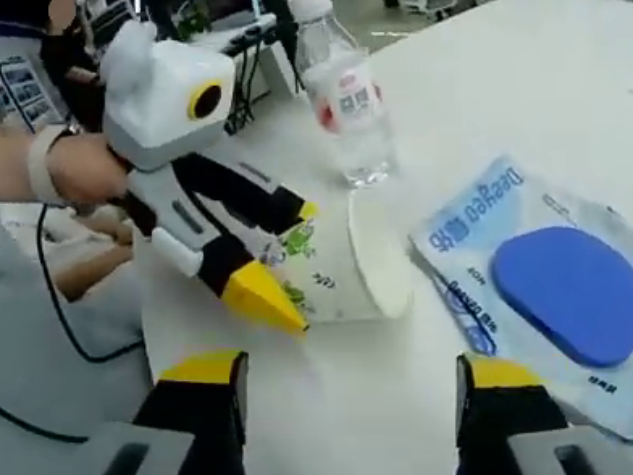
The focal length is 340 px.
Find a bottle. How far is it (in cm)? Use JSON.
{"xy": [335, 68], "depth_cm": 23.8}
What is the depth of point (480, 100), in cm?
36.3
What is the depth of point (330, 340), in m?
0.21
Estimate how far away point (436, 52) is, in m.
0.52
